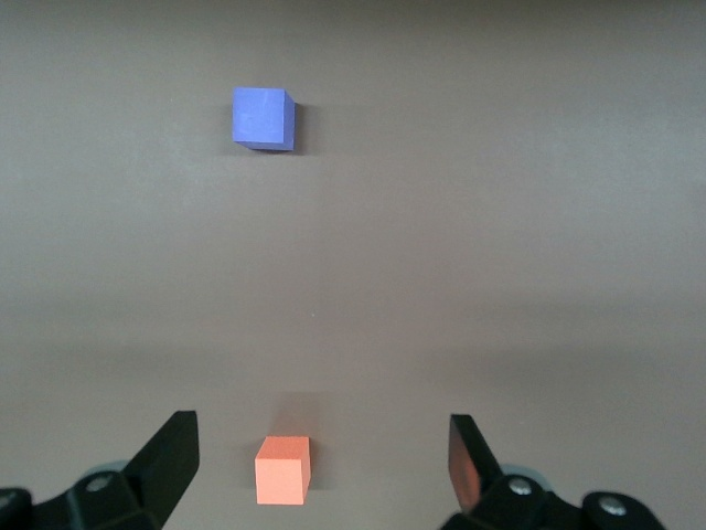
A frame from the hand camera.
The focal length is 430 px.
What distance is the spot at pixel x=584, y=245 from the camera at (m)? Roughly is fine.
0.55m
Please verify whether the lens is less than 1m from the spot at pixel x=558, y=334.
Yes
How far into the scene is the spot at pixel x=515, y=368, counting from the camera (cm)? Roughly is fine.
57cm
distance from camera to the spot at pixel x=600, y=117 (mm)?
525mm
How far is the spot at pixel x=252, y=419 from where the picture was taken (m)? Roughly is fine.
0.60m
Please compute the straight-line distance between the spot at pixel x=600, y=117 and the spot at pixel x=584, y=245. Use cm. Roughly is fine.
16cm
